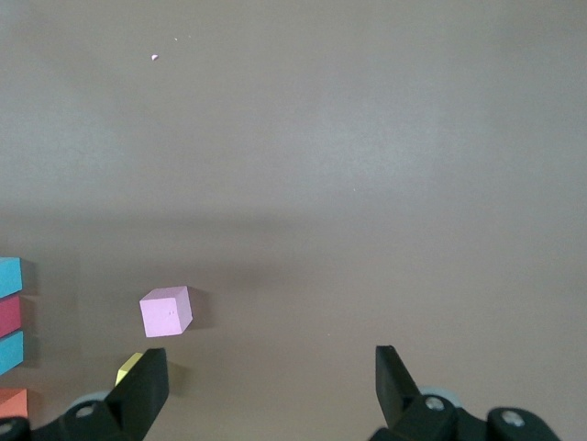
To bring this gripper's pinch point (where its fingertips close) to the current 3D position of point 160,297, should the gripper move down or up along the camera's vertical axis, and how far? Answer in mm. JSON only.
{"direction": "down", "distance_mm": 63}

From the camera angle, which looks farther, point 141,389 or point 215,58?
point 215,58

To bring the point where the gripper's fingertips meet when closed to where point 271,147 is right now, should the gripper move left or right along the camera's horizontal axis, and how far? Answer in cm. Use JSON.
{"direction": "left", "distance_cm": 3.0}

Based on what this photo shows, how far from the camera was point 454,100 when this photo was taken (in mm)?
571

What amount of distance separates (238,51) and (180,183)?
9.27 inches

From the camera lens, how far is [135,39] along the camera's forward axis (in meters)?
0.575

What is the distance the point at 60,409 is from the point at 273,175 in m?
0.594

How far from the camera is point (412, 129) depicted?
579 millimetres

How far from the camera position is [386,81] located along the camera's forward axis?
1.874ft

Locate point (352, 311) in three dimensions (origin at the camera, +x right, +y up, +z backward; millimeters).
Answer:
(99, -157, -619)

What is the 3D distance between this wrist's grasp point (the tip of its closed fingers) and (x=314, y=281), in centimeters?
45.5

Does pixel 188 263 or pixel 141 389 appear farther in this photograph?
pixel 188 263

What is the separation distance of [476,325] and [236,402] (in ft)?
1.482

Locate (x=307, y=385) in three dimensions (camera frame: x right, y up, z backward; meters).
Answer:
(0.022, -0.295, -0.638)

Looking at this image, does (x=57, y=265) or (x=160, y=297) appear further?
(x=57, y=265)

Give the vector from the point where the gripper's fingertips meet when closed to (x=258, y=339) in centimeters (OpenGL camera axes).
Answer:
(-5.6, -14.9, -46.7)

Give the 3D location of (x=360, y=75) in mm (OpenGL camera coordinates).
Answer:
(105, 236, -572)

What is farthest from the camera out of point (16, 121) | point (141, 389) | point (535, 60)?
point (16, 121)

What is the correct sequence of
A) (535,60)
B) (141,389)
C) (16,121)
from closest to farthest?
(141,389) → (535,60) → (16,121)

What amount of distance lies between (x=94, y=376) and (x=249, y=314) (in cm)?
31.9

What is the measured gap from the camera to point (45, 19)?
57.8 cm

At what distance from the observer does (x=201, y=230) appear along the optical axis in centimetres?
61.1

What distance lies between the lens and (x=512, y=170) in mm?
581

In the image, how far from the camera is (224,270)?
0.618m

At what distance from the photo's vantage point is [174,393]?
650 mm

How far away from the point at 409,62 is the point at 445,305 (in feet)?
1.348

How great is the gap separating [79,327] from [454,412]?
71.0cm
